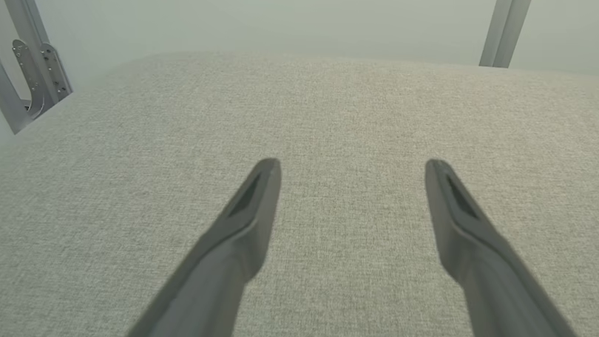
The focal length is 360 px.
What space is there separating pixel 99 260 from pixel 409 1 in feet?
2.183

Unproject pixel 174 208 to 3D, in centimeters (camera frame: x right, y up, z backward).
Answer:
(-7.7, -2.5, -23.8)

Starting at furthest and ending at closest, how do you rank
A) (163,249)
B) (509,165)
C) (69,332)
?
(509,165)
(163,249)
(69,332)

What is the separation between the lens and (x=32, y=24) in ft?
2.411

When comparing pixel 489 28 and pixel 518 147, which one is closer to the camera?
pixel 518 147

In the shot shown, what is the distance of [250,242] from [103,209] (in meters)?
0.188

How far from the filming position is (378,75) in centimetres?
38.9

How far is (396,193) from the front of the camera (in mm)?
241

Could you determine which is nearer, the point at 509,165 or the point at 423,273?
the point at 423,273

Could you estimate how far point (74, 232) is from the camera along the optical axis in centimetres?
22.7

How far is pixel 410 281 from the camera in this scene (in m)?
0.193

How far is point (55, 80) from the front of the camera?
2.688ft

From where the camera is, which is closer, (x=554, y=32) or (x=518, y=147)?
(x=518, y=147)

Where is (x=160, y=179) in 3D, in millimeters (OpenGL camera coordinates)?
(-93, -7, -259)

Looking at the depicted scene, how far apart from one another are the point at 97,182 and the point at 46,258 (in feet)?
0.200

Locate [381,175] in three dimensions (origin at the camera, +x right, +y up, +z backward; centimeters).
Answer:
(5.9, -0.5, -25.5)

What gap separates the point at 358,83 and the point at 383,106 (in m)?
0.057

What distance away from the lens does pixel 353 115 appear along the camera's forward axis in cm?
31.5

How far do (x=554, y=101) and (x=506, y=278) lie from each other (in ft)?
1.174

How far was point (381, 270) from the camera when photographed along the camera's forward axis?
0.199 meters

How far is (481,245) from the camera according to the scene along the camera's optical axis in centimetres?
7.6

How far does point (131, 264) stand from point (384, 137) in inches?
7.66

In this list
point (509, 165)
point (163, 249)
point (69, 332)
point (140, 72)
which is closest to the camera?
point (69, 332)
